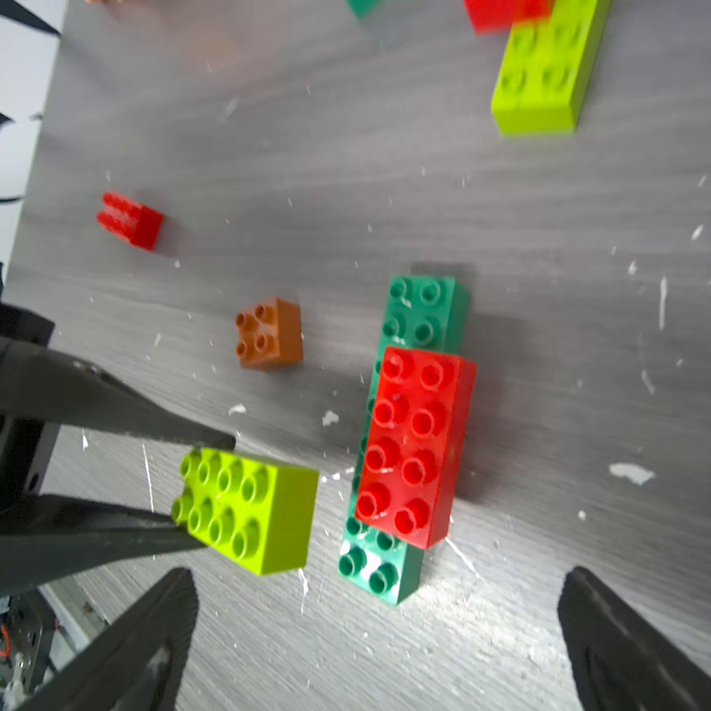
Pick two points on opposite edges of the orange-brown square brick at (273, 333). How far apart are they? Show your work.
Actual size ≈ 3.7 cm
Opposite edges: (238, 335), (301, 332)
Size in the image = sqrt((301 - 238)^2 + (335 - 332)^2) = 63 px
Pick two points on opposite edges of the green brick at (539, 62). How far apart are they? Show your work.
Actual size ≈ 3.4 cm
Opposite edges: (505, 53), (590, 76)
Size in the image = sqrt((590 - 505)^2 + (76 - 53)^2) = 88 px
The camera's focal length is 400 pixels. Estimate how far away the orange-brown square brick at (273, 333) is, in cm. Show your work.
Distance = focal length * actual size / size in the image = 400 * 3.7 / 63 = 23.5 cm
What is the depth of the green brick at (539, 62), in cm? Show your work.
Distance = focal length * actual size / size in the image = 400 * 3.4 / 88 = 15.5 cm
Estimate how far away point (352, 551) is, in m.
0.172
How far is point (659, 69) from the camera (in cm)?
15.0
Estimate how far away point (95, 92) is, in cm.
47.5
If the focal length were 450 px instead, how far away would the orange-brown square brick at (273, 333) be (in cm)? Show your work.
Distance = focal length * actual size / size in the image = 450 * 3.7 / 63 = 26.4 cm
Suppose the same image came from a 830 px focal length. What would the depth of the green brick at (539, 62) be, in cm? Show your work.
Distance = focal length * actual size / size in the image = 830 * 3.4 / 88 = 32.1 cm
